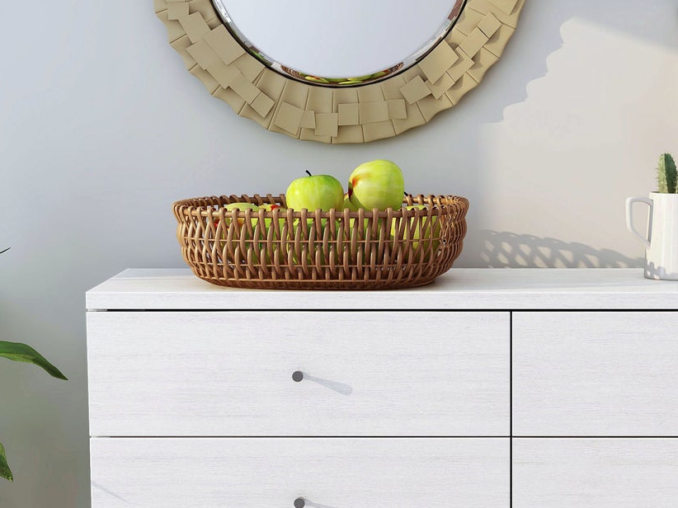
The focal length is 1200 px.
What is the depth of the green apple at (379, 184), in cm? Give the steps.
Edges: (348, 184), (404, 184)
Actual size ≈ 8.9 cm
Apparent size = 404 - 348 = 56 px
Depth = focal length × actual size / apparent size = 1200 × 8.9 / 56 = 190.7 cm
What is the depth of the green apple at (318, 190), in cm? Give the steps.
Edges: (285, 193), (344, 194)
Actual size ≈ 9.1 cm
Apparent size = √((344 - 285)² + (194 - 193)²) = 59 px
Depth = focal length × actual size / apparent size = 1200 × 9.1 / 59 = 185.1 cm
